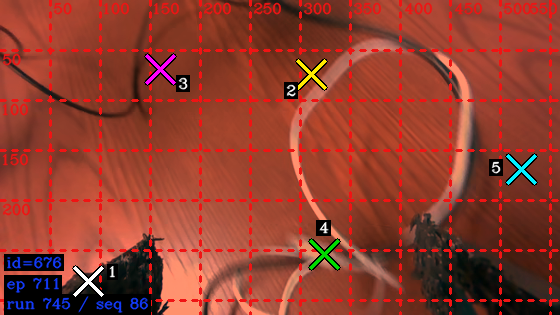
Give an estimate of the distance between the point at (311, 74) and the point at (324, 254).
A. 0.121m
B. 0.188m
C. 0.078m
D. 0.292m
B.
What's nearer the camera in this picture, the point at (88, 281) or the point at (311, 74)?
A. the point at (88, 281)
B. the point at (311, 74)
A.
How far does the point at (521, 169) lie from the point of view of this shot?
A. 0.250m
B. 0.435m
A.
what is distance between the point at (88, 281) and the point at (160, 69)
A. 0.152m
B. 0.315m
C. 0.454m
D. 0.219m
B.
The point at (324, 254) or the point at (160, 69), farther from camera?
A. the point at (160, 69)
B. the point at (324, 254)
A.
